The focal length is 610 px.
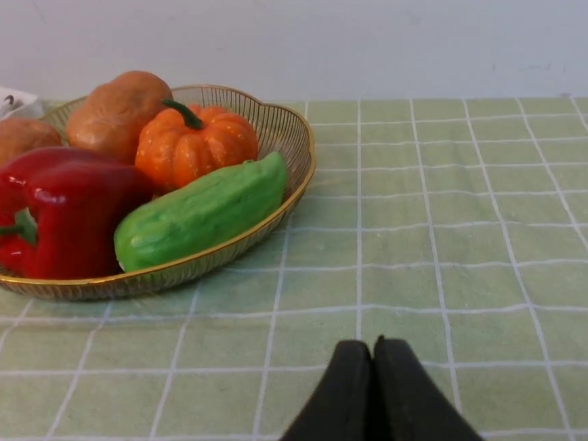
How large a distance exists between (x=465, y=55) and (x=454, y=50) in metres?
0.013

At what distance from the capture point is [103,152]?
18.17 inches

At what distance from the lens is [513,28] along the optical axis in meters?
0.561

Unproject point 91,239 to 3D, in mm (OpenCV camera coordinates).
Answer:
(-120, 11, 383)

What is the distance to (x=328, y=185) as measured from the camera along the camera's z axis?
508 millimetres

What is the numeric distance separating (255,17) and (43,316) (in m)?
0.327

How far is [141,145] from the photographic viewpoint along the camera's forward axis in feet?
1.479

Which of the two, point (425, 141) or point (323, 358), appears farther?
point (425, 141)

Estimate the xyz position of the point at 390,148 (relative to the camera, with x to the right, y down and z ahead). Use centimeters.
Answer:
(8.7, -6.5, 54.9)

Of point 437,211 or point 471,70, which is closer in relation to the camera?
point 437,211

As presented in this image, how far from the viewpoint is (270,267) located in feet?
1.411

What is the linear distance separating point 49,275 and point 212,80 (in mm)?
315

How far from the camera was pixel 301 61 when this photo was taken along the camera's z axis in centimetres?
60.8

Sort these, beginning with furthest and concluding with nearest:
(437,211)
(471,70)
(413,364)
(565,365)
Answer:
(471,70) → (437,211) → (565,365) → (413,364)

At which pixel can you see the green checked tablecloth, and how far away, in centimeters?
[549,242], 42.4 centimeters

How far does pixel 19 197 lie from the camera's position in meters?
0.372

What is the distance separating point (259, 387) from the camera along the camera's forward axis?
34.9cm

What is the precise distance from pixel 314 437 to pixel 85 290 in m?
0.315
